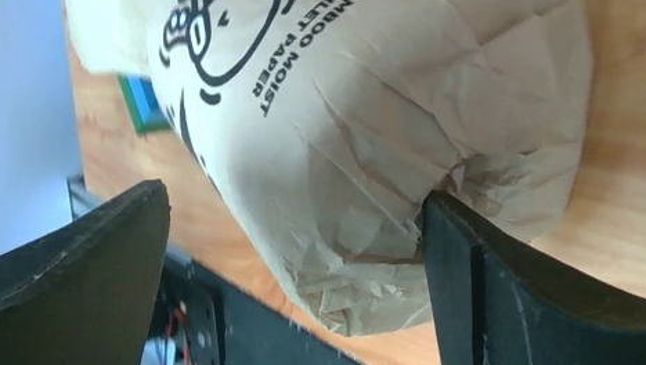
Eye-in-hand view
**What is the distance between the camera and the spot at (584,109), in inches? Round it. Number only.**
7

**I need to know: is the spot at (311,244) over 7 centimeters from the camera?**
Yes

